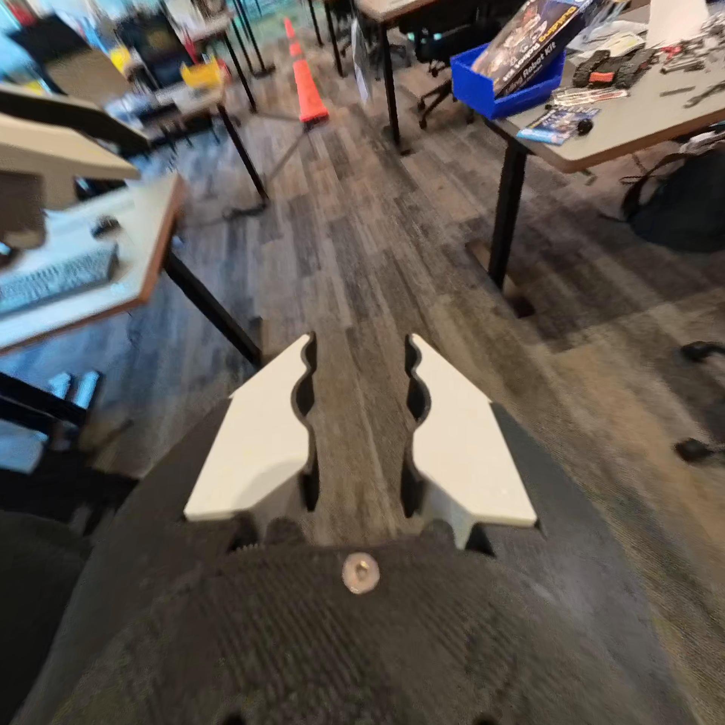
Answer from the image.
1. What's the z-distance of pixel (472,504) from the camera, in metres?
0.064 m or so.
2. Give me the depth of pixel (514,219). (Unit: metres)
The camera is 1.232 m from pixel (514,219).
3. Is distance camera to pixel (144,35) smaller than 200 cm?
No.
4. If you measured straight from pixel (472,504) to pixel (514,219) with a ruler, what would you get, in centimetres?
roughly 144.5 cm
